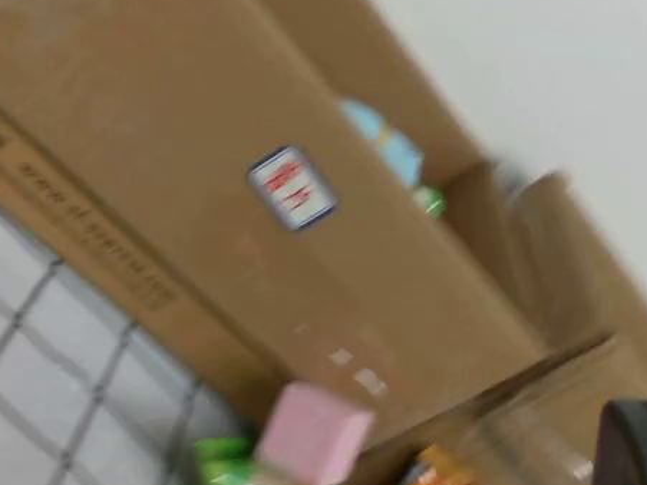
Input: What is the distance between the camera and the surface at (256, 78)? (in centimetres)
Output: approx. 34.5 centimetres
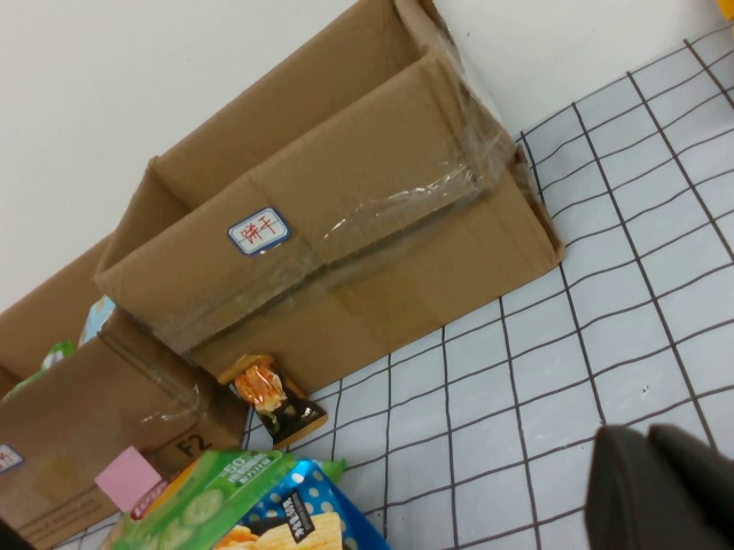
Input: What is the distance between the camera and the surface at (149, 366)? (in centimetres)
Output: approx. 52.0 centimetres
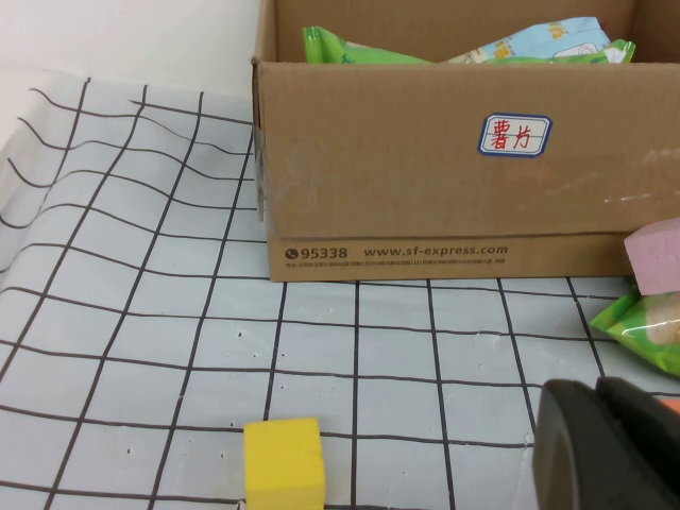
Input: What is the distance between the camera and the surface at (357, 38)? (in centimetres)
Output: approx. 53.1 centimetres
